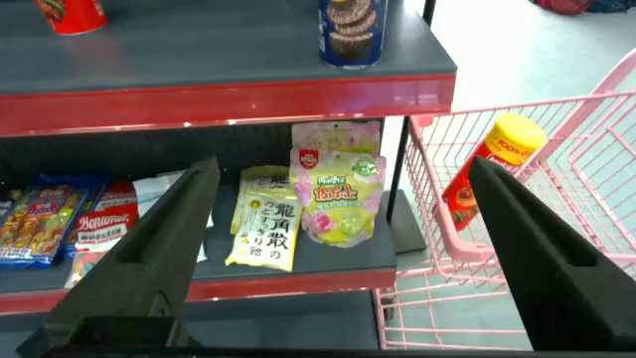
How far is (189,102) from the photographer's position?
0.33 metres

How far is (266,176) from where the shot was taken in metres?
0.78

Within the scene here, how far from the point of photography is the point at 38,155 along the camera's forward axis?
74.3 centimetres

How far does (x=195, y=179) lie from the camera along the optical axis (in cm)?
10.7

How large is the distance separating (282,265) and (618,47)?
9.568 ft

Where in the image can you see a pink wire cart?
[434, 194]

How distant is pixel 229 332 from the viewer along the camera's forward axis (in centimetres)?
93.5

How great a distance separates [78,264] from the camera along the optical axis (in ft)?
2.11

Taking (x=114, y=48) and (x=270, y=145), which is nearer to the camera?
(x=114, y=48)

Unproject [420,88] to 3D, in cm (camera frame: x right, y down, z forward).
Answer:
(10.4, -9.6, 33.2)

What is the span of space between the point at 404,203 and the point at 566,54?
1.88 m

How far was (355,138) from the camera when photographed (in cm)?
64.1

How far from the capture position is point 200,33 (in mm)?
411

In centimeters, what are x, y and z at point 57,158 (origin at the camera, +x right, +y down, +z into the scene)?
(-60.5, -5.7, 75.3)

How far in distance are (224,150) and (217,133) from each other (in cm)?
4.8

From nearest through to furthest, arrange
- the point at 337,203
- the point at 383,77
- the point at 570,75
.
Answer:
the point at 383,77 < the point at 337,203 < the point at 570,75

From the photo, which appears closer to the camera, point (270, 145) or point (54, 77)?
point (54, 77)

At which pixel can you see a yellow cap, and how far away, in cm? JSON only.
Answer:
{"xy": [520, 131], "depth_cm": 44.3}

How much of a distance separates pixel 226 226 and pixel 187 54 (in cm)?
42.0
